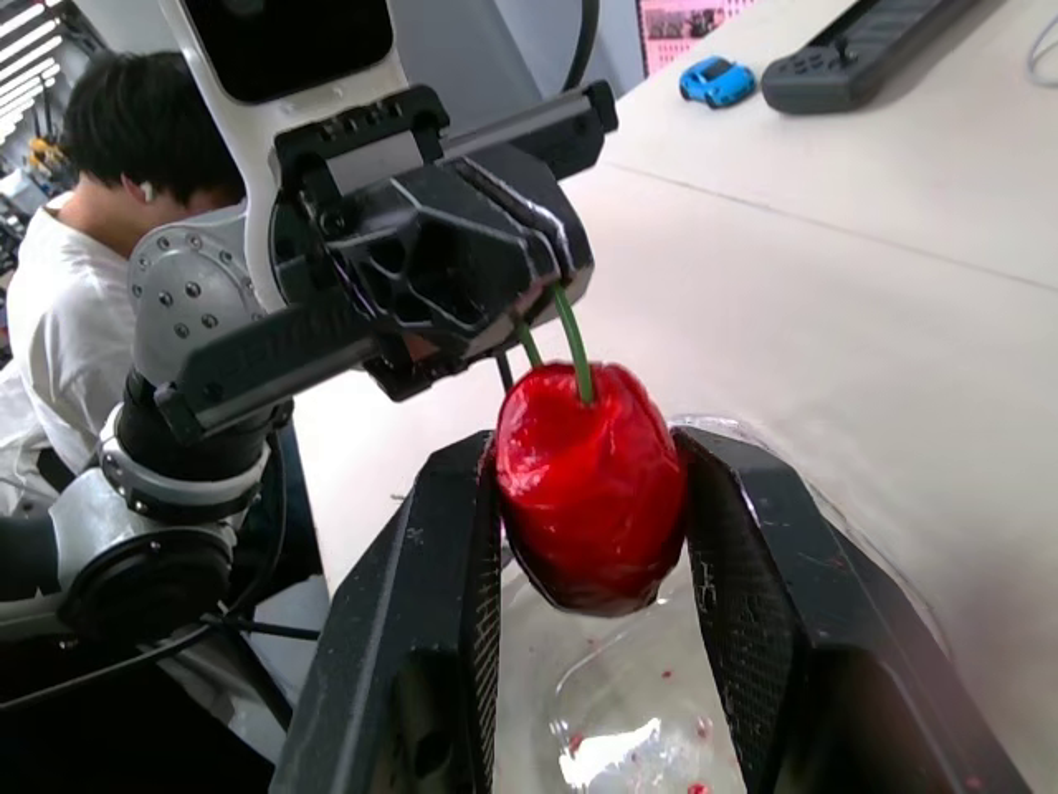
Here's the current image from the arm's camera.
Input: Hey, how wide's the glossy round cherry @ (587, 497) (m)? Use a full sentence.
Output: From the image, the width of the glossy round cherry @ (587, 497) is estimated at 0.023 m.
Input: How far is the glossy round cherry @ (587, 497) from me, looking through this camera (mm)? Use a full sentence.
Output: The estimated depth of the glossy round cherry @ (587, 497) from the camera is 77 mm.
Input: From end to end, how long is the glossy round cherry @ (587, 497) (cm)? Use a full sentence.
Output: At its longest, the glossy round cherry @ (587, 497) measures roughly 3.4 cm.
